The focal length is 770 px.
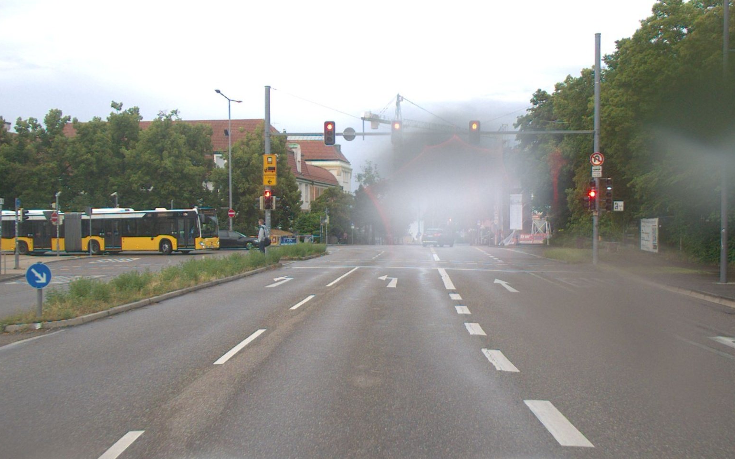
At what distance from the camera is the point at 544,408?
6.73 meters

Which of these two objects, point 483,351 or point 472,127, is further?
point 472,127

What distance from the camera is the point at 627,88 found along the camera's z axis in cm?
3681

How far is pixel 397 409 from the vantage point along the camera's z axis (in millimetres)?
6607

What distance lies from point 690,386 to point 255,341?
213 inches

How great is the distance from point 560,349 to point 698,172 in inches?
885

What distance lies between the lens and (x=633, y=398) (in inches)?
286

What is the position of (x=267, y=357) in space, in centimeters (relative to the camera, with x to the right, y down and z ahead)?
(-117, 143, 902)

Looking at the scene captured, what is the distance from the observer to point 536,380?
8.04 metres

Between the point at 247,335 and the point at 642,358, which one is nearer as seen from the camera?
the point at 642,358

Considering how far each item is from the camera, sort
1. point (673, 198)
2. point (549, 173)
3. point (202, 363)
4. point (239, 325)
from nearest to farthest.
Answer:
point (202, 363), point (239, 325), point (673, 198), point (549, 173)

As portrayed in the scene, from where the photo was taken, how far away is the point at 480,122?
35031 millimetres

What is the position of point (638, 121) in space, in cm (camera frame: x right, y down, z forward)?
(1272, -483, 3628)

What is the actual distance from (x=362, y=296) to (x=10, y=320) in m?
7.24

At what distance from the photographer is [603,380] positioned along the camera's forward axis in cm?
822

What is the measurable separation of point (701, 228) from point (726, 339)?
2340 centimetres

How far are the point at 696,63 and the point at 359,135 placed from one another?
1482 centimetres

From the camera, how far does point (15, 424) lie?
6082mm

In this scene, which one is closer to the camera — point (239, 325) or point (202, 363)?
point (202, 363)

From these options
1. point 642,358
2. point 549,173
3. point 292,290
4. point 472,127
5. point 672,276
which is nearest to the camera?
point 642,358

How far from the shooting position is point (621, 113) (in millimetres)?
35566

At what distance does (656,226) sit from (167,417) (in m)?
38.6

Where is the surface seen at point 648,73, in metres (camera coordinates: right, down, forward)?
(13.04, -6.88, 35.81)
